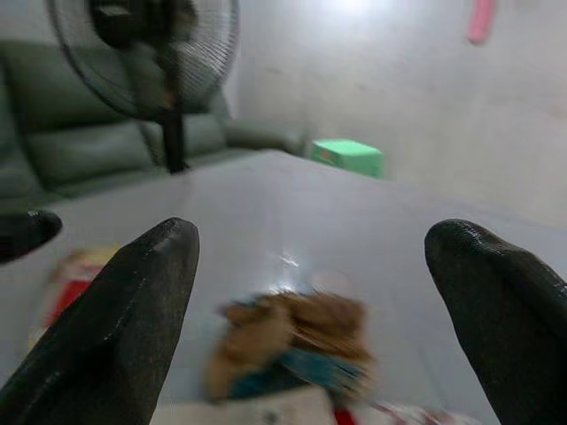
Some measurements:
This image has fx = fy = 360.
From the camera, pixel (x=361, y=335) is more distant than pixel (x=164, y=246) by 0.177 metres.
Pixel (x=166, y=235) lies at roughly 0.081 metres from the camera.
The real-world distance between pixel (x=496, y=254) and pixel (x=166, y=235) is approximately 0.071 metres.
Pixel (x=175, y=78) sits 0.821 metres from the camera.
The estimated depth of pixel (x=236, y=366) from the camera is 0.235 metres.
In this image, the depth of pixel (x=496, y=254) is roughly 0.074 metres.
